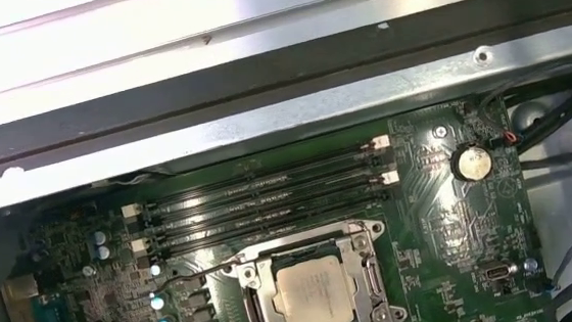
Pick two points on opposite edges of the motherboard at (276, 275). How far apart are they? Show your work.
Real span ≈ 30.4 cm
Opposite edges: (37, 285), (542, 264)
Apparent span = √((542 − 37)² + (285 − 264)²) = 505 px
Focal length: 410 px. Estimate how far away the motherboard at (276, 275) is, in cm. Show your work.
Distance from the camera = focal length × real span ÷ apparent span = 410 × 30.4 ÷ 505 = 24.7 cm
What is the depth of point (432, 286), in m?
0.25
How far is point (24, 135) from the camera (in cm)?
9.5
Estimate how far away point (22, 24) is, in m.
0.26
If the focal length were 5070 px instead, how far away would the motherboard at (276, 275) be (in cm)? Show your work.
Distance from the camera = focal length × real span ÷ apparent span = 5070 × 30.4 ÷ 505 = 305.2 cm
